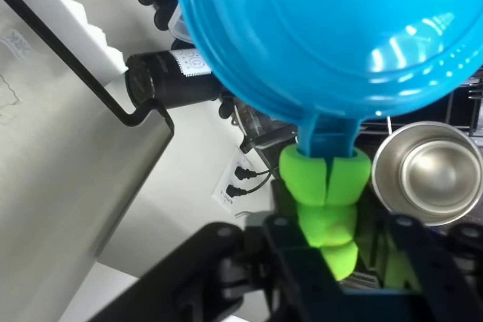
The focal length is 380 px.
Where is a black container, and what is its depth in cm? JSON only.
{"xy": [170, 76], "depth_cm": 48.6}
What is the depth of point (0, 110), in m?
0.240
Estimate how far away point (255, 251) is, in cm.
11.9
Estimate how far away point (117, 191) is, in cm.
33.6
